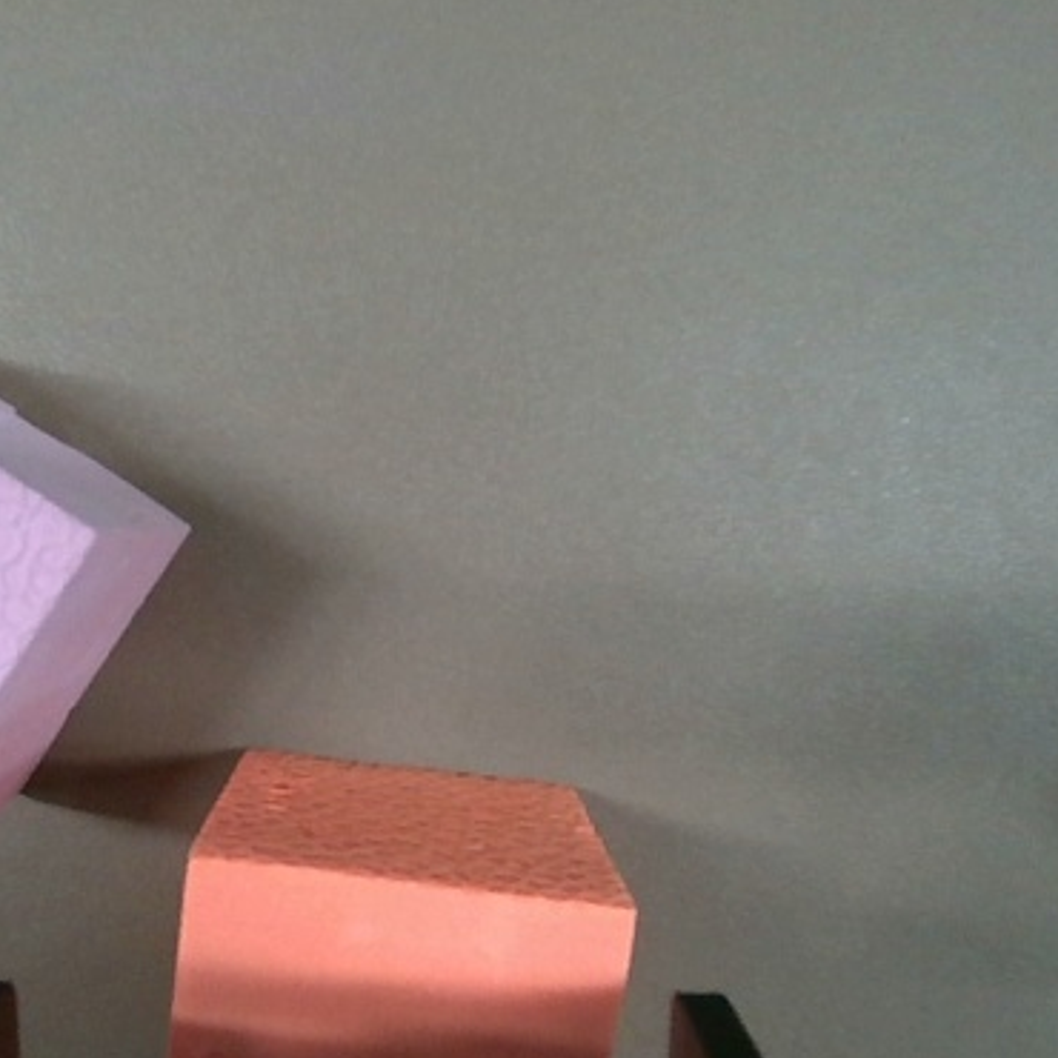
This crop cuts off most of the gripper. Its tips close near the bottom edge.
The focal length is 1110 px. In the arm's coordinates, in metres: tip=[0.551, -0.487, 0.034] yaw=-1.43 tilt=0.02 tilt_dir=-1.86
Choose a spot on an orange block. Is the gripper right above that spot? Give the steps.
Orange block: pixel (401, 947)
Going straight down, the gripper lands at: (345, 1048)
Gap right in the image ≈ 0.009 m
Gap up in the image ≈ 0.024 m
Image right, in the arm's axes = (cos(yaw), sin(yaw)) = (cos(-1.43), sin(-1.43)) = (0.140, -0.990)
Image up, in the arm's axes = (-sin(yaw), cos(yaw)) = (0.990, 0.140)
Move = gap right * image right + gap up * image up = 0.009 * (0.140, -0.990) + 0.024 * (0.990, 0.140) = (0.025, -0.006) m
New position = tip + move = (0.551, -0.487) + (0.025, -0.006) = (0.576, -0.493) m
Length of the move = sqrt(0.025^2 + (-0.006)^2) = 0.026 m
Lined up (within 0.02 m)? 0.026 >= 0.02, so no
